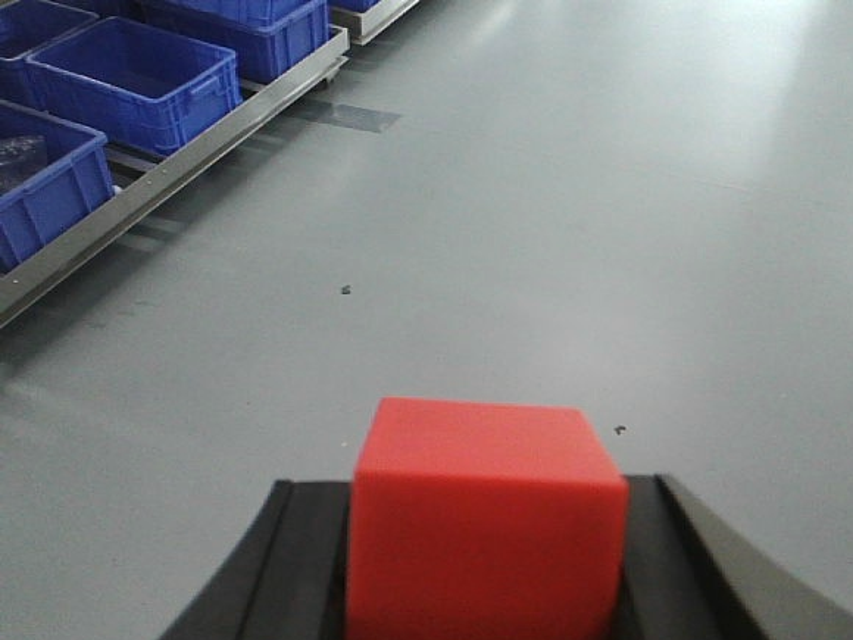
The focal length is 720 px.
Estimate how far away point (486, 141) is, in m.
2.186
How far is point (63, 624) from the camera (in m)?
1.158
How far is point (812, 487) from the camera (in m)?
1.248
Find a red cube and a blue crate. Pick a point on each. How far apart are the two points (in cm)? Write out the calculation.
Red cube: at (489, 514), depth ≈ 9.8 cm
Blue crate: at (112, 91), depth ≈ 174.2 cm
Difference across the image ≈ 103.1 cm
Depth difference = 174.2 - 9.8 = 164.4 cm
Straight-line distance = sqrt(difference across the image^2 + depth difference^2) = sqrt(103.1^2 + 164.4^2) = 194.1 cm
